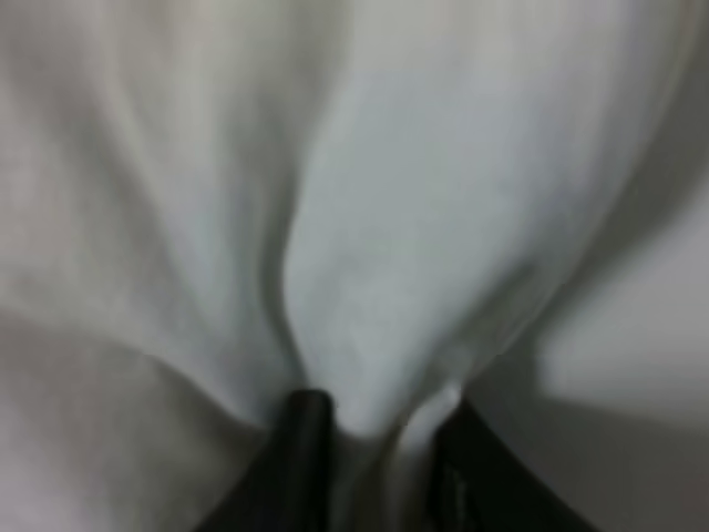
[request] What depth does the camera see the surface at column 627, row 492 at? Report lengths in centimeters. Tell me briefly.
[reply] 11.3 cm.
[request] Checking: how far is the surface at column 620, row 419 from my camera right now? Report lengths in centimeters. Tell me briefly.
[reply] It's about 11.0 cm away.
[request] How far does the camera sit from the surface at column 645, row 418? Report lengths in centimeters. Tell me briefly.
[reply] Depth: 11.0 cm.
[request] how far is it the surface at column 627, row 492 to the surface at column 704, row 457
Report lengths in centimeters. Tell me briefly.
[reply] It's about 1.9 cm.
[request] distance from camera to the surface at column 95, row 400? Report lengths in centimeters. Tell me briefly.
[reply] That's 11.3 cm.
